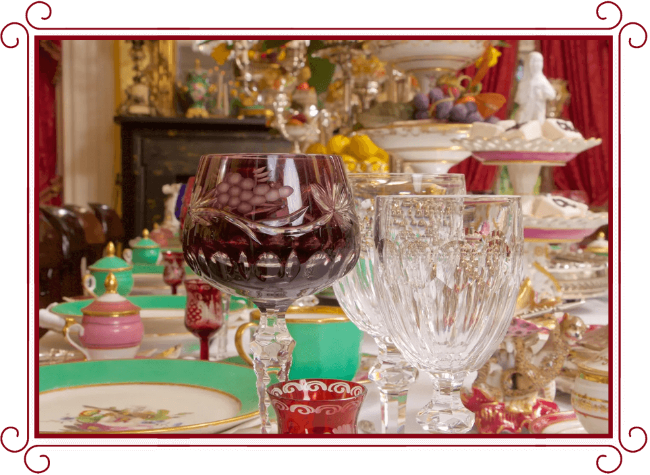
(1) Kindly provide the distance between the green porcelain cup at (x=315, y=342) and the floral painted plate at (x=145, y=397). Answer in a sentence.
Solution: Measured point to point, the green porcelain cup at (x=315, y=342) and the floral painted plate at (x=145, y=397) are 14.9cm apart.
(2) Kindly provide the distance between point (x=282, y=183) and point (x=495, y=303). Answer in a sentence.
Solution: Measured point to point, point (x=282, y=183) and point (x=495, y=303) are 17.0cm apart.
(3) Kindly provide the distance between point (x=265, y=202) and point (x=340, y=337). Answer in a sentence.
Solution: Measured point to point, point (x=265, y=202) and point (x=340, y=337) are 20.9cm apart.
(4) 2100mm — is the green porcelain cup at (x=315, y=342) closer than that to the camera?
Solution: Yes
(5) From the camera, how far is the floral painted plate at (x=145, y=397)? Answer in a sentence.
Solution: The depth of the floral painted plate at (x=145, y=397) is 87.6cm.
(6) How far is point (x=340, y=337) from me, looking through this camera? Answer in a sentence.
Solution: Along the camera's viewing axis, point (x=340, y=337) is 89.8cm out.
